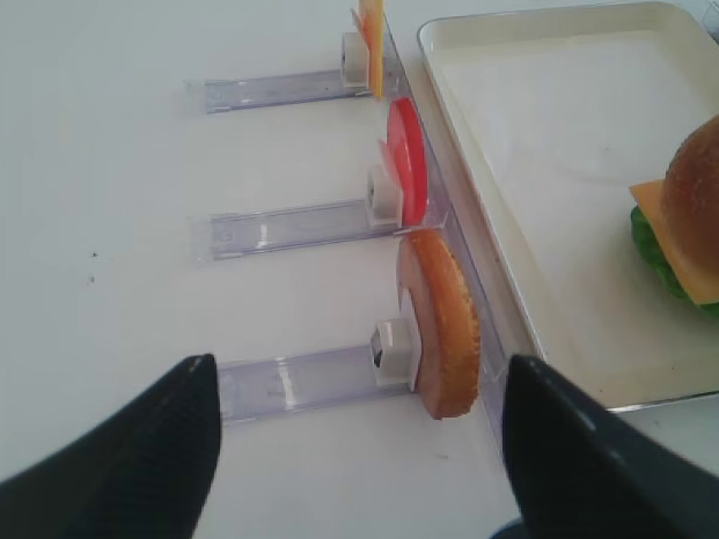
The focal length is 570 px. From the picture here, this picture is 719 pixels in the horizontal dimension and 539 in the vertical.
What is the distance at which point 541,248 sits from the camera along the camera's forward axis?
0.363m

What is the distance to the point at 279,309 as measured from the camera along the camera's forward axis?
1.105 ft

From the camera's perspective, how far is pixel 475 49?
1.542ft

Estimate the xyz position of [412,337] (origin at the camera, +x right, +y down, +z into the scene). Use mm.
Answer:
(25, 32, 273)

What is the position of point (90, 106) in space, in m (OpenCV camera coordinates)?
(-0.202, -0.123, 0.424)

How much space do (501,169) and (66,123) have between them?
0.318m

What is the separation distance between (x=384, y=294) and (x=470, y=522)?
132 millimetres

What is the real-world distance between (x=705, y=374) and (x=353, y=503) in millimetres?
201

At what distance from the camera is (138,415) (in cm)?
9.0

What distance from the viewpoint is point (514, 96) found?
0.441m

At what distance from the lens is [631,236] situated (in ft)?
1.196

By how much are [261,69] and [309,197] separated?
0.141 meters

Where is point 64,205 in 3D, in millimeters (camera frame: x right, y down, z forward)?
(-194, -42, 373)

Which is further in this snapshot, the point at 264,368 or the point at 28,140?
the point at 28,140

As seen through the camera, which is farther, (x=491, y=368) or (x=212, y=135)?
(x=212, y=135)

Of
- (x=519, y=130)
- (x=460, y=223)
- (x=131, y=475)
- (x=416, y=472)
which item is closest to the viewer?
(x=131, y=475)

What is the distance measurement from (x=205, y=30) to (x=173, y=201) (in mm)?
191

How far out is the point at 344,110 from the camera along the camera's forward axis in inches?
17.13

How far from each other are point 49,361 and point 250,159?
0.182 metres

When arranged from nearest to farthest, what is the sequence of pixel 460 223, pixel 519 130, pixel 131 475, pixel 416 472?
1. pixel 131 475
2. pixel 416 472
3. pixel 460 223
4. pixel 519 130

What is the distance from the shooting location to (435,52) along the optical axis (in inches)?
18.36

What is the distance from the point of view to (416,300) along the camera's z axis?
0.859 feet

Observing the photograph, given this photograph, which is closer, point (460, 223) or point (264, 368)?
point (264, 368)
